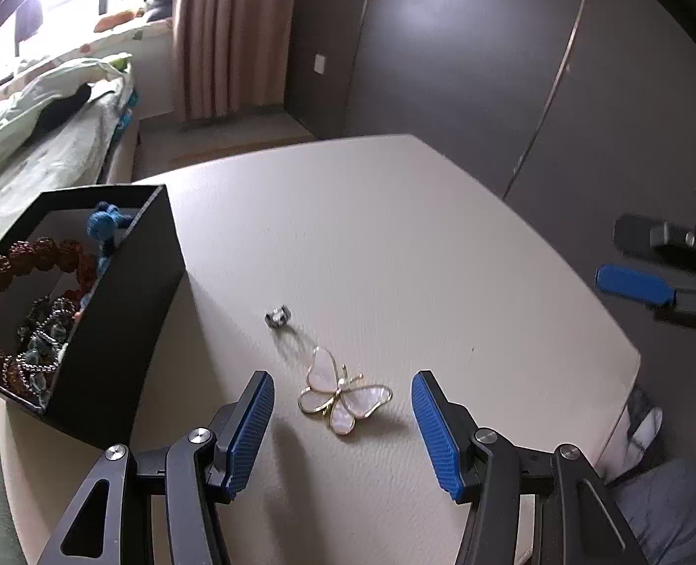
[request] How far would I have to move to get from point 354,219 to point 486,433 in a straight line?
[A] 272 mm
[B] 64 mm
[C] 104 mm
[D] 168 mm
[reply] D
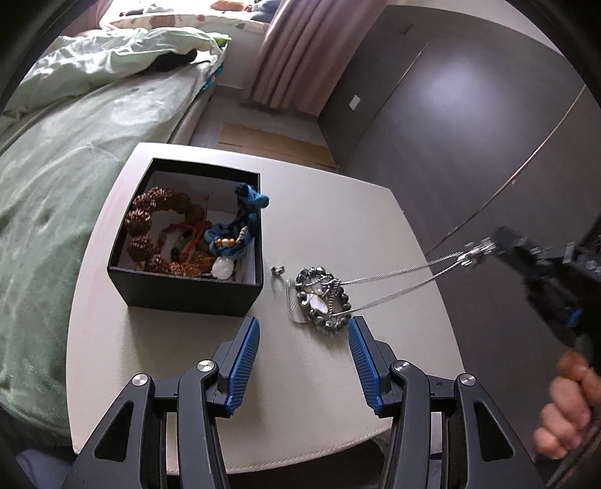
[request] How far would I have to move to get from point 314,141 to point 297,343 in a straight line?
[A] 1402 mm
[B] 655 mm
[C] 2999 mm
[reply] A
